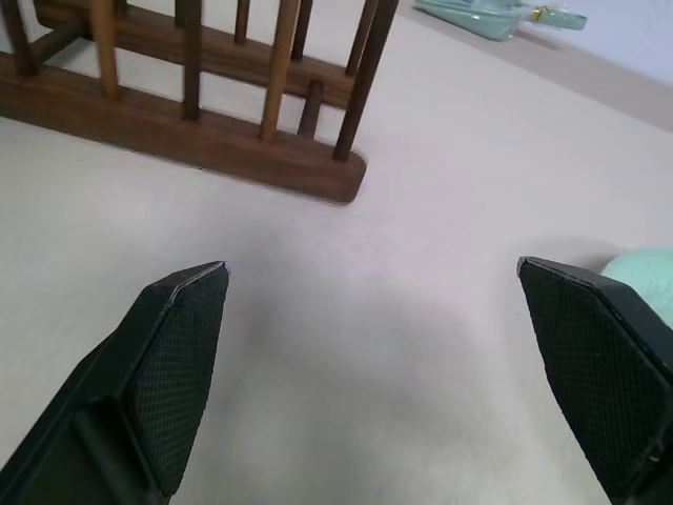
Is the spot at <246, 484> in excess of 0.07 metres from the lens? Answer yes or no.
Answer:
yes
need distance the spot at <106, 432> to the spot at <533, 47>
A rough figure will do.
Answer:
0.60 metres
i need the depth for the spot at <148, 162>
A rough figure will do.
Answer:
0.20 metres
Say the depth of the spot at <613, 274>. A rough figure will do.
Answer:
0.21 metres
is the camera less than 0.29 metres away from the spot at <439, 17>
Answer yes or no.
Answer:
no
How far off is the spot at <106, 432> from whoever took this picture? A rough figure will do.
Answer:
0.06 metres
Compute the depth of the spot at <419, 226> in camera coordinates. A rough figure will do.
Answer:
0.22 metres
